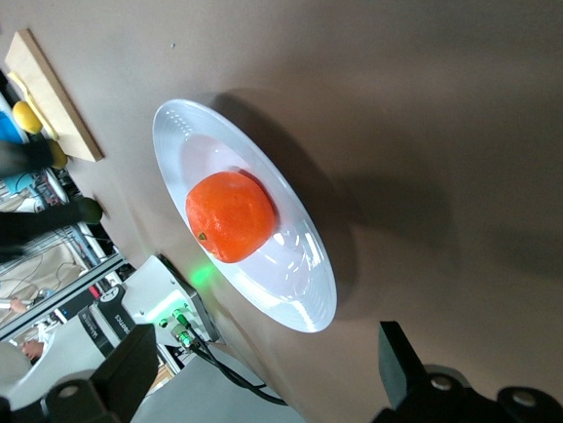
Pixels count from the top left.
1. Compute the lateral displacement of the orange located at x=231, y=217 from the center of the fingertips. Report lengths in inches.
The TCP must translate sideways to align with the orange located at x=231, y=217, by 1.3 in left.
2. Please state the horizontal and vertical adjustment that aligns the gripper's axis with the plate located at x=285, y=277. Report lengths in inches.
The sideways and vertical offset from the gripper's axis to the plate located at x=285, y=277 is 0.2 in right and 1.3 in down.
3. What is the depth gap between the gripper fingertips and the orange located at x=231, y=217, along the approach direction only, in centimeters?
Ignoring sideways offset, the orange located at x=231, y=217 is ahead of the fingertips along the approach axis by 11.6 cm.
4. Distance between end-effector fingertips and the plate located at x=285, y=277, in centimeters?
The separation between the fingertips and the plate located at x=285, y=277 measures 16.1 cm.
